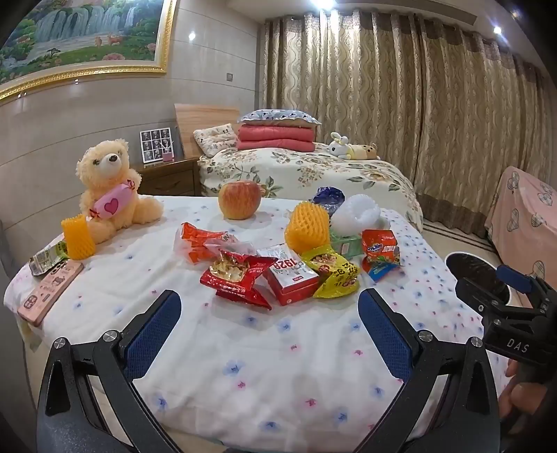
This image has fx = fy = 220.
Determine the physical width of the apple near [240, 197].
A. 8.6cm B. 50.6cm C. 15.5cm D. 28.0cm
A. 8.6cm
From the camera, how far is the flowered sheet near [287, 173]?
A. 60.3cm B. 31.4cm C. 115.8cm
C. 115.8cm
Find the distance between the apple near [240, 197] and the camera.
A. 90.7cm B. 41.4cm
B. 41.4cm
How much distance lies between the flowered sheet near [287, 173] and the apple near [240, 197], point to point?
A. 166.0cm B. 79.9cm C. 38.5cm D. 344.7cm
B. 79.9cm
